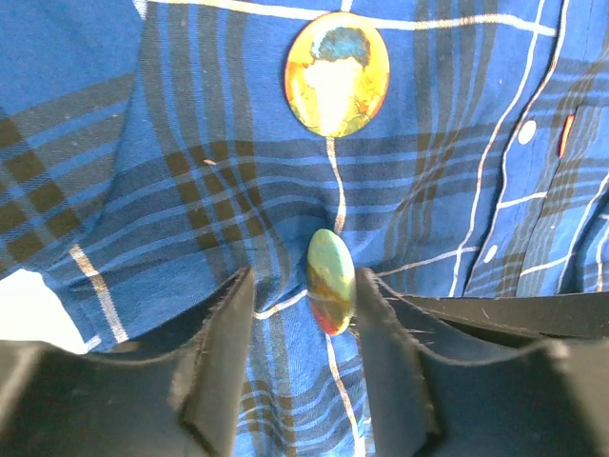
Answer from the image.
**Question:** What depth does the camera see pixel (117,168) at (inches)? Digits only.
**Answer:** 4.5

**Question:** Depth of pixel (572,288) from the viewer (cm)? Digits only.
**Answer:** 30.5

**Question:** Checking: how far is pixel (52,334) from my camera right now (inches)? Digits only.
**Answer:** 5.1

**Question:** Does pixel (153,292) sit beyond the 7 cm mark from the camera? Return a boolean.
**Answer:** true

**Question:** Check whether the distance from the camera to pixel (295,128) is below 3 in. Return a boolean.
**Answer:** false

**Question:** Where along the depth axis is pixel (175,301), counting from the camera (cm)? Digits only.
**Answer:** 14.0

